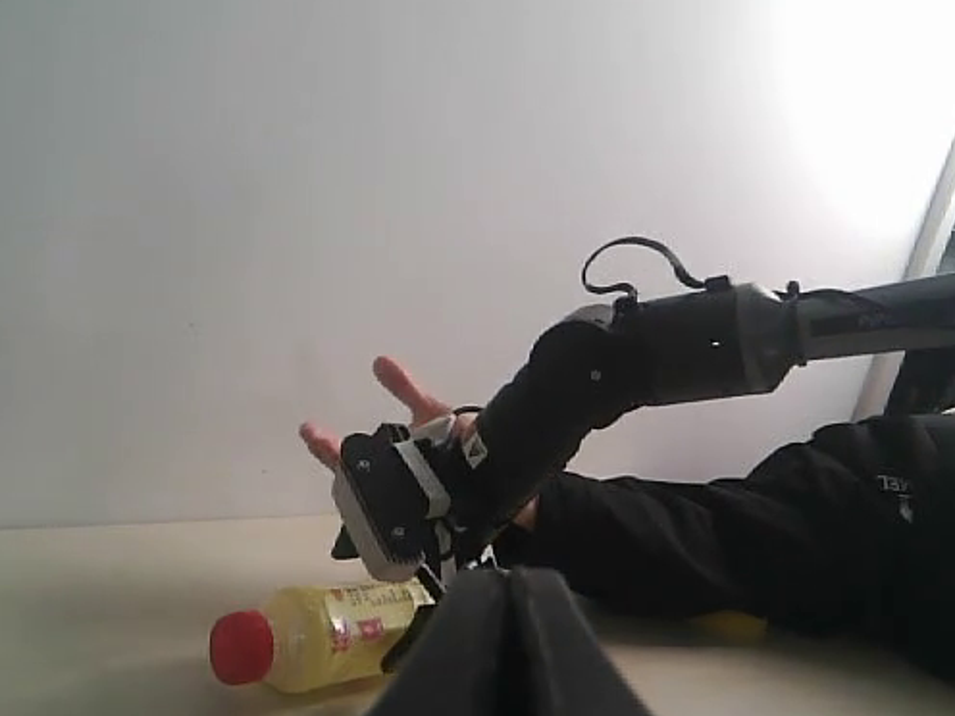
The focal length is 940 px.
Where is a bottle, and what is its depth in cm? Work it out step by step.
Location: (312, 638)
Edges: (209, 644), (402, 634)
Size in pixels = sqrt((402 - 209)**2 + (644 - 634)**2) = 193 px
Real size ~ 11.7 cm
Depth = focal length * real size / size in pixels = 940 * 11.7 / 193 = 57.0 cm
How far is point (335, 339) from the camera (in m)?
0.817
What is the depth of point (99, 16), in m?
0.623
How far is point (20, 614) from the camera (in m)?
0.584
